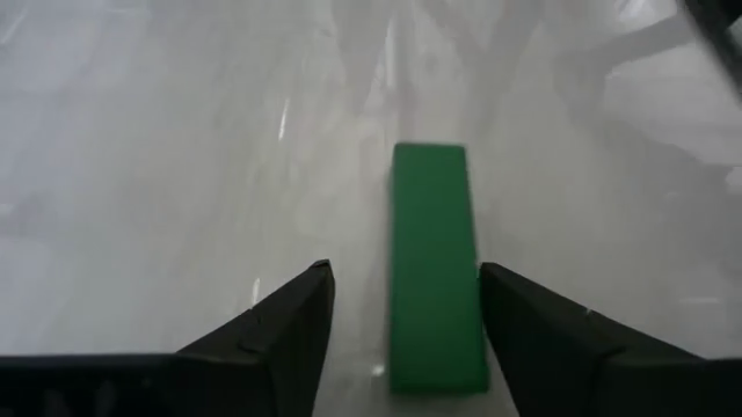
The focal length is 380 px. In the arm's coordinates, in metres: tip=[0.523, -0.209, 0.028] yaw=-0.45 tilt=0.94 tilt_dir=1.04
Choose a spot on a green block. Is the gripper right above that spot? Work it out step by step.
Green block: at (436, 341)
Where the gripper would land: (409, 277)
Offset right in the image ≈ 0.006 m
Offset up in the image ≈ -0.018 m
Image right, in the arm's axes = (cos(yaw), sin(yaw)) = (cos(-0.45), sin(-0.45)) = (0.900, -0.435)
Image up, in the arm's axes = (-sin(yaw), cos(yaw)) = (0.435, 0.900)
Move = offset right * image right + offset up * image up = 0.006 * (0.900, -0.435) + (-0.018) * (0.435, 0.900) = (-0.002, -0.019) m
Target = tip + move = (0.523, -0.209) + (-0.002, -0.019) = (0.521, -0.228) m
Distance to move = sqrt((-0.002)^2 + (-0.019)^2) = 0.019 m
Lined up (within 0.02 m)? 0.019 < 0.02, so yes
